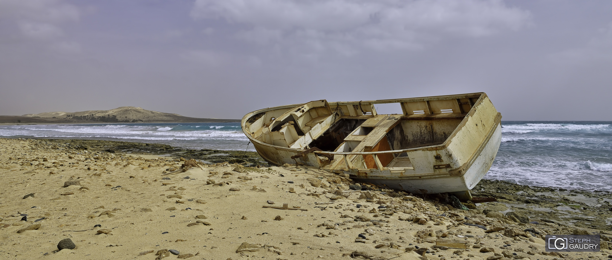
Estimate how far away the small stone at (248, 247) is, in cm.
313.7
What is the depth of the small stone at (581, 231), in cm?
483.6
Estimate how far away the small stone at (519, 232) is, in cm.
403.5
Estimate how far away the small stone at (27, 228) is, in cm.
353.9
